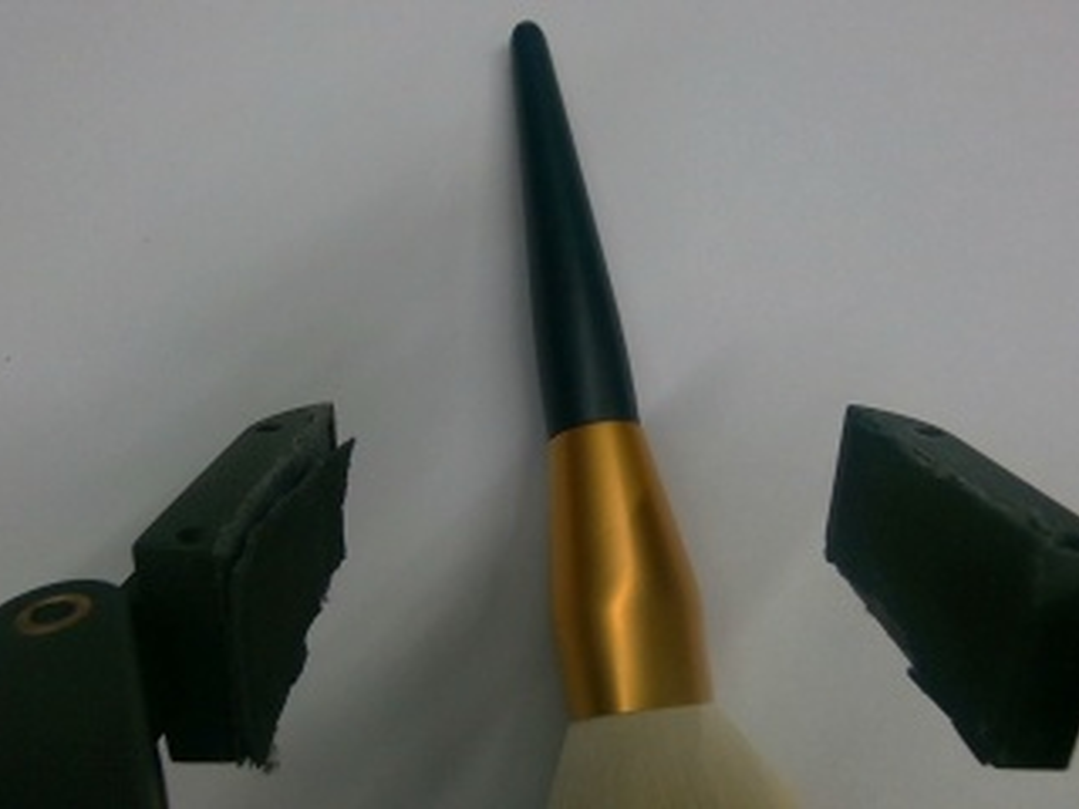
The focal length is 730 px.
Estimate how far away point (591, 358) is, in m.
0.135
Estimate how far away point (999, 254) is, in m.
0.163
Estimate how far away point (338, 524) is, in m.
0.098
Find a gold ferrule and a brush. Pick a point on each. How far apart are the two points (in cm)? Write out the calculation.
Gold ferrule: pixel (625, 581), depth ≈ 11.7 cm
Brush: pixel (659, 753), depth ≈ 10.6 cm
Offset across the image ≈ 2.3 cm
Depth offset = 11.7 - 10.6 = 1.1 cm
Straight-line distance = sqrt(offset across the image^2 + depth offset^2) = sqrt(2.3^2 + 1.1^2) = 2.5 cm
